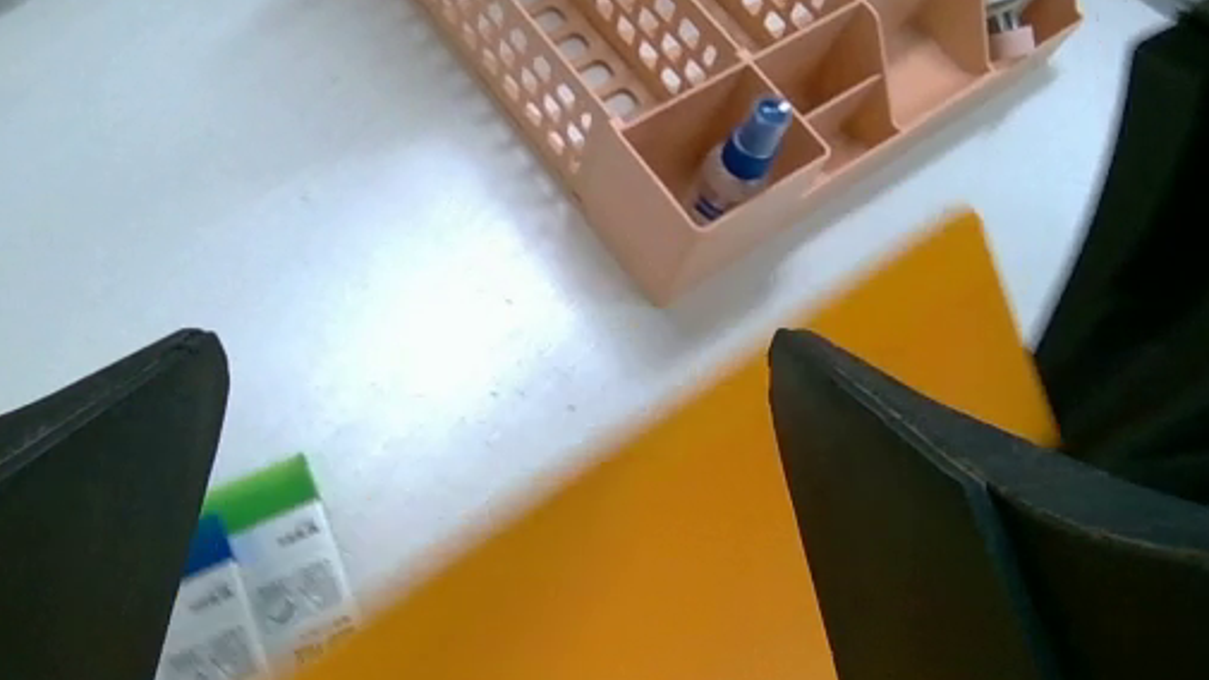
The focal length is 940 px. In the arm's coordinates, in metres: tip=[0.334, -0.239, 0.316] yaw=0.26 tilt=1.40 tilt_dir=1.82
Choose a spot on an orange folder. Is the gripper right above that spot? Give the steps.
Orange folder: at (623, 650)
Going straight down, the gripper lands at: (458, 614)
Error right in the image ≈ 0.029 m
Error up in the image ≈ -0.039 m
Image right, in the arm's axes = (cos(yaw), sin(yaw)) = (cos(0.26), sin(0.26)) = (0.966, 0.257)
Image up, in the arm's axes = (-sin(yaw), cos(yaw)) = (-0.257, 0.966)
Move = error right · image right + error up · image up = 0.029 · (0.966, 0.257) + (-0.039) · (-0.257, 0.966) = (0.038, -0.030) m
Target = tip + move = (0.334, -0.239) + (0.038, -0.030) = (0.372, -0.269) m
Length of the move = √(0.038² + (-0.030)²) = 0.048 m
Lined up (within 0.02 m)? 0.048 ≥ 0.02, so no
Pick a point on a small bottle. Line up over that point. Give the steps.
Small bottle: at (733, 173)
Going straight down, the gripper lands at: (458, 614)
Error right in the image ≈ 0.116 m
Error up in the image ≈ 0.174 m
Image right, in the arm's axes = (cos(yaw), sin(yaw)) = (cos(0.26), sin(0.26)) = (0.966, 0.257)
Image up, in the arm's axes = (-sin(yaw), cos(yaw)) = (-0.257, 0.966)
Move = error right · image right + error up · image up = 0.116 · (0.966, 0.257) + 0.174 · (-0.257, 0.966) = (0.067, 0.198) m
Target = tip + move = (0.334, -0.239) + (0.067, 0.198) = (0.401, -0.041) m
Length of the move = √(0.067² + 0.198²) = 0.209 m
Already lined up (within 0.02 m)? 0.209 ≥ 0.02, so no
